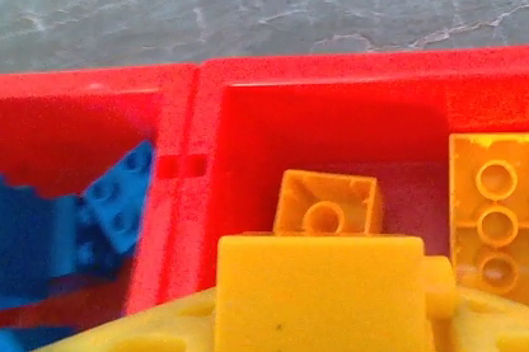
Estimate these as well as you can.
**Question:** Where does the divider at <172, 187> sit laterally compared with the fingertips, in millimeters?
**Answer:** 48 mm to the left

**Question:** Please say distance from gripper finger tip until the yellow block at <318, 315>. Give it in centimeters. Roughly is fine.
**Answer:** around 3 cm

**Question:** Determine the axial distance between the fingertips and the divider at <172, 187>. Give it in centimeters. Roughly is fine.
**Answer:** around 5 cm

